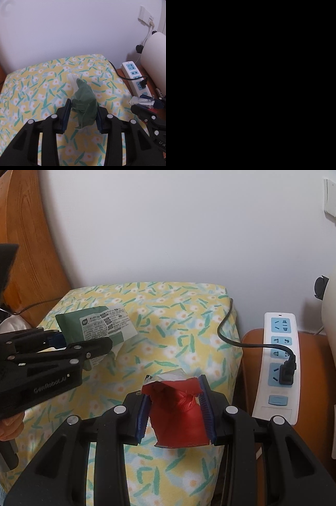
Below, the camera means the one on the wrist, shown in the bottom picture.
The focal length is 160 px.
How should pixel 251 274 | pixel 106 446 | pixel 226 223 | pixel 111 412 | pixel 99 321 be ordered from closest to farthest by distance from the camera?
pixel 106 446
pixel 111 412
pixel 99 321
pixel 226 223
pixel 251 274

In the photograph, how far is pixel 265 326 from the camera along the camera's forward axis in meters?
0.22

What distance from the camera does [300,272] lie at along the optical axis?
22.8cm

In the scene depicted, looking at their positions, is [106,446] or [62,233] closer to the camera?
[106,446]

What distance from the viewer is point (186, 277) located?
317 mm

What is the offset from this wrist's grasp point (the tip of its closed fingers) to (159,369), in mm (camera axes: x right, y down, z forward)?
(-16, -3, 50)

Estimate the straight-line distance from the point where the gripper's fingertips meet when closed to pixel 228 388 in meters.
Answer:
0.07

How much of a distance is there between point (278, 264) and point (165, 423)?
33.6cm

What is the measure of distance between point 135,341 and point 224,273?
0.730 ft

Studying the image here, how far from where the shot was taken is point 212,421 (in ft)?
0.23

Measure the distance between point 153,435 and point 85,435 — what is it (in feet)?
0.28

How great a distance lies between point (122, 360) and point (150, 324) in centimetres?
6.7

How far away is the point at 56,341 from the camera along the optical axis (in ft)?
0.46

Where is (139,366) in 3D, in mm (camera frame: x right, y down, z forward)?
(-34, 33, 186)

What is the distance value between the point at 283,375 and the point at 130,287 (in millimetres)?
306

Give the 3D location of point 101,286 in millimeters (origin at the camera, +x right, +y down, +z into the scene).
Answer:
(-157, -121, 338)

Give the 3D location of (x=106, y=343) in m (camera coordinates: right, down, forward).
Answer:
(-0.063, 0.005, 0.155)

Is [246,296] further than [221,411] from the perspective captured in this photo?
Yes

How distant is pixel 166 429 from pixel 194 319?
164mm

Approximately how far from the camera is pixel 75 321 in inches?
5.04

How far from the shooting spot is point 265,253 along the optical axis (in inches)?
9.18

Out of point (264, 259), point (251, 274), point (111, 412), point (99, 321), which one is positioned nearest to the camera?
point (111, 412)

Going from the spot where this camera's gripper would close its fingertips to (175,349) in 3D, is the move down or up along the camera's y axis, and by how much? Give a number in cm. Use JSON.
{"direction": "up", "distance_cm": 2.5}

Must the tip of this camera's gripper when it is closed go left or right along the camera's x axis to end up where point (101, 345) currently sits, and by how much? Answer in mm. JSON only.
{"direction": "left", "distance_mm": 72}

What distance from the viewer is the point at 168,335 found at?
211mm

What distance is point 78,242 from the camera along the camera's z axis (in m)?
0.29
